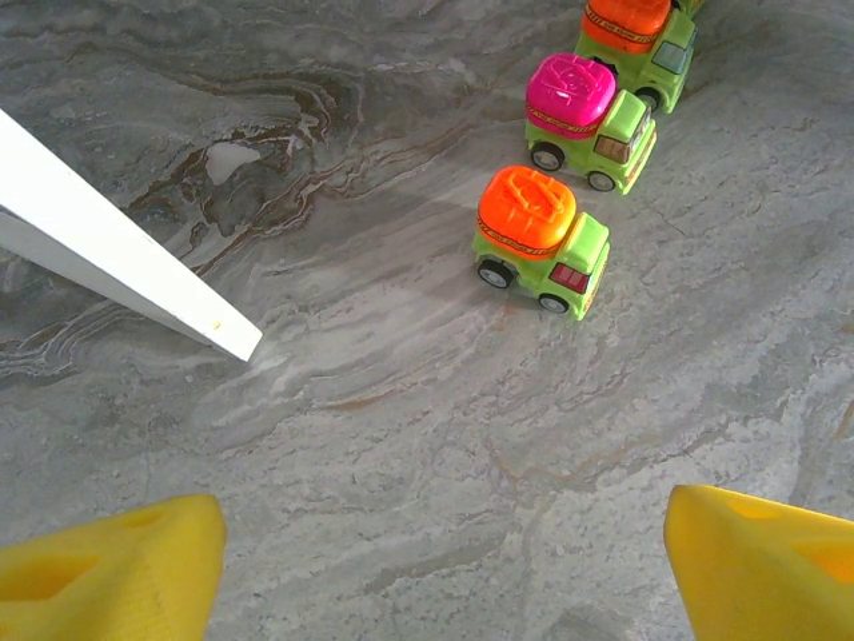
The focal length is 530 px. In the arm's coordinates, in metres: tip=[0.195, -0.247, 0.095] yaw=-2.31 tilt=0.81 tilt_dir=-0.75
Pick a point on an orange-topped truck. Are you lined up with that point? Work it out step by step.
Orange-topped truck: pixel (541, 239)
Spot straight below the gripper: (437, 518)
Offset right in the picture: about 0.032 m
Offset up in the picture: about 0.082 m
Picture right, in the arm's axes = (cos(yaw), sin(yaw)) = (cos(-2.31), sin(-2.31)) = (-0.674, -0.739)
Picture up, in the arm's axes = (-sin(yaw), cos(yaw)) = (0.739, -0.674)
Move = offset right * picture right + offset up * picture up = 0.032 * (-0.674, -0.739) + 0.082 * (0.739, -0.674) = (0.039, -0.079) m
Target = tip + move = (0.195, -0.247) + (0.039, -0.079) = (0.234, -0.326) m
Distance to move = sqrt(0.039^2 + (-0.079)^2) = 0.088 m
Lined up (within 0.02 m)? 0.088 >= 0.02, so no
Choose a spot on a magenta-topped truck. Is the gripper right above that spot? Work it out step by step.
Magenta-topped truck: pixel (587, 122)
Spot straight below the gripper: (437, 518)
Offset right in the picture: about 0.053 m
Offset up in the picture: about 0.129 m
Picture right, in the arm's axes = (cos(yaw), sin(yaw)) = (cos(-2.31), sin(-2.31)) = (-0.674, -0.739)
Picture up, in the arm's axes = (-sin(yaw), cos(yaw)) = (0.739, -0.674)
Move = offset right * picture right + offset up * picture up = 0.053 * (-0.674, -0.739) + 0.129 * (0.739, -0.674) = (0.060, -0.126) m
Target = tip + move = (0.195, -0.247) + (0.060, -0.126) = (0.255, -0.373) m
Distance to move = sqrt(0.060^2 + (-0.126)^2) = 0.140 m
Lined up (within 0.02 m)? 0.140 >= 0.02, so no
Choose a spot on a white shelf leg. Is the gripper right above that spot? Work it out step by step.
White shelf leg: pixel (122, 254)
Spot straight below the gripper: (437, 518)
Offset right in the picture: about -0.066 m
Offset up in the picture: about 0.052 m
Picture right, in the arm's axes = (cos(yaw), sin(yaw)) = (cos(-2.31), sin(-2.31)) = (-0.674, -0.739)
Picture up, in the arm's axes = (-sin(yaw), cos(yaw)) = (0.739, -0.674)
Move = offset right * picture right + offset up * picture up = -0.066 * (-0.674, -0.739) + 0.052 * (0.739, -0.674) = (0.083, 0.014) m
Target = tip + move = (0.195, -0.247) + (0.083, 0.014) = (0.278, -0.233) m
Distance to move = sqrt(0.083^2 + 0.014^2) = 0.084 m
Lined up (within 0.02 m)? 0.084 >= 0.02, so no
